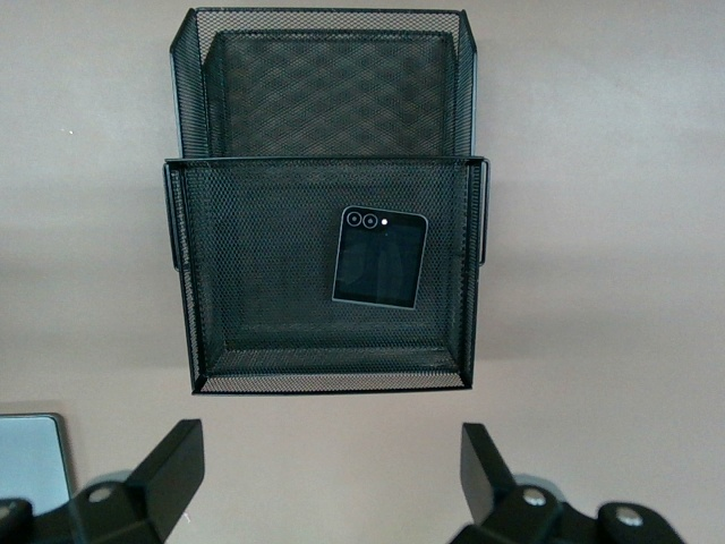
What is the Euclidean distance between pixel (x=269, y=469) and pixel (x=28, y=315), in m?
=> 0.348
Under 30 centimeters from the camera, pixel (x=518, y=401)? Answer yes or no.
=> No.
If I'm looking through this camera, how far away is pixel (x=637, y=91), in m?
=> 0.481
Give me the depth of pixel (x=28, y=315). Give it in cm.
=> 51.6
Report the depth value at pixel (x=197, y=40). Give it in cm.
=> 39.1
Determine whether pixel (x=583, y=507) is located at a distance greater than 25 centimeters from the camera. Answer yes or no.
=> Yes.
